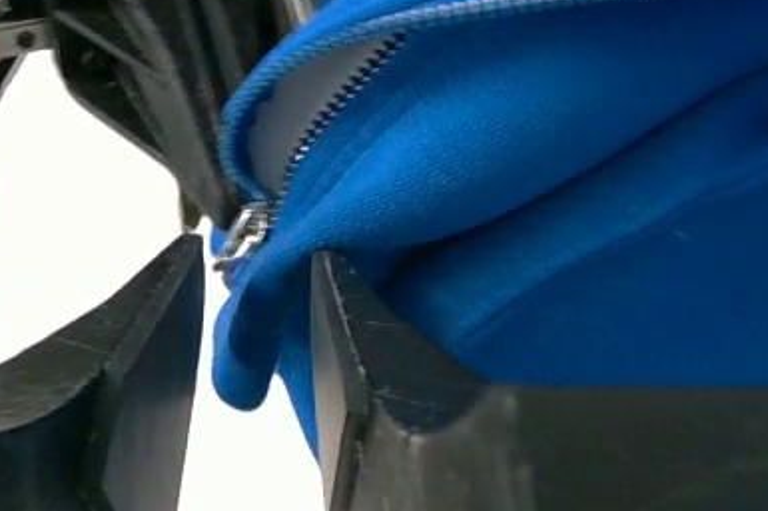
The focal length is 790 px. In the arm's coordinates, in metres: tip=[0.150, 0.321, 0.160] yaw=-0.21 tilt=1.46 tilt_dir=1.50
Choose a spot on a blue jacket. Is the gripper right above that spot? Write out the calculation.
Blue jacket: at (601, 142)
Spot straight below the gripper: (262, 259)
Gap right in the image ~ 0.053 m
Gap up in the image ~ 0.014 m
Image right, in the arm's axes = (cos(yaw), sin(yaw)) = (cos(-0.21), sin(-0.21)) = (0.978, -0.208)
Image up, in the arm's axes = (-sin(yaw), cos(yaw)) = (0.208, 0.978)
Move = gap right * image right + gap up * image up = 0.053 * (0.978, -0.208) + 0.014 * (0.208, 0.978) = (0.055, 0.003) m
Goal = tip + move = (0.150, 0.321) + (0.055, 0.003) = (0.205, 0.324) m
Distance to move = sqrt(0.055**2 + 0.003**2) = 0.055 m
Lined up (within 0.02 m)? 0.055 >= 0.02, so no
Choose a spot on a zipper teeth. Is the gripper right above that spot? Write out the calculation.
Zipper teeth: at (437, 12)
Spot straight below the gripper: (262, 259)
Gap right in the image ~ 0.048 m
Gap up in the image ~ 0.028 m
Image right, in the arm's axes = (cos(yaw), sin(yaw)) = (cos(-0.21), sin(-0.21)) = (0.978, -0.208)
Image up, in the arm's axes = (-sin(yaw), cos(yaw)) = (0.208, 0.978)
Move = gap right * image right + gap up * image up = 0.048 * (0.978, -0.208) + 0.028 * (0.208, 0.978) = (0.053, 0.017) m
Goal = tip + move = (0.150, 0.321) + (0.053, 0.017) = (0.203, 0.338) m
Distance to move = sqrt(0.053**2 + 0.017**2) = 0.056 m
Lined up (within 0.02 m)? 0.056 >= 0.02, so no
